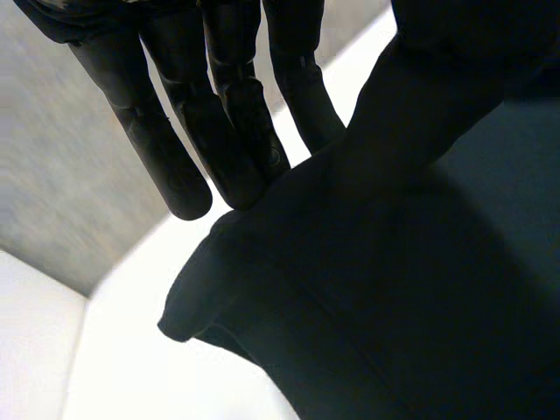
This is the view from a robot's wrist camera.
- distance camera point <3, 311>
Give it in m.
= 0.42
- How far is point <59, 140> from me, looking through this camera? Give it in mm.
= 491
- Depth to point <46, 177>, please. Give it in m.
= 0.50
